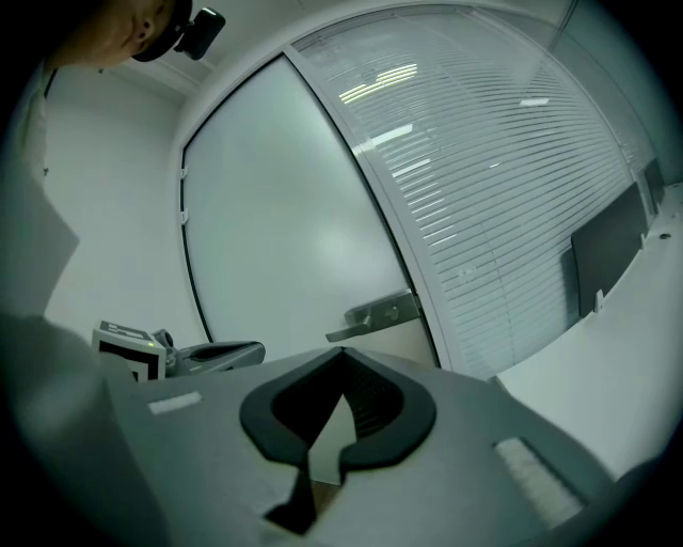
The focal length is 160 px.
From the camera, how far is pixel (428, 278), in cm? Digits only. 31.2
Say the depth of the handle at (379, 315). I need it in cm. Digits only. 35.8
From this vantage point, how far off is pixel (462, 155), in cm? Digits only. 28.4
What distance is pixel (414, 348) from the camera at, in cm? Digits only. 35.2
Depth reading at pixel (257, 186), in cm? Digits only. 45.8
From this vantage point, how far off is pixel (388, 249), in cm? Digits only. 35.9
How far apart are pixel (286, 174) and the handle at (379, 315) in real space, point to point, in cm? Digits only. 46.7
